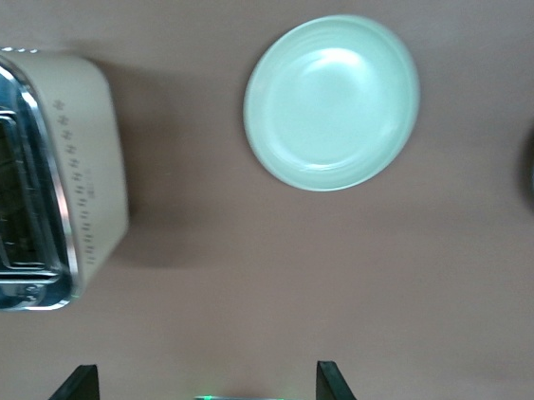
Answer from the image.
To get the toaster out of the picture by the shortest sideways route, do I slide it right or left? left
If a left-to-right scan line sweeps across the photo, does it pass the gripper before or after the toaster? after
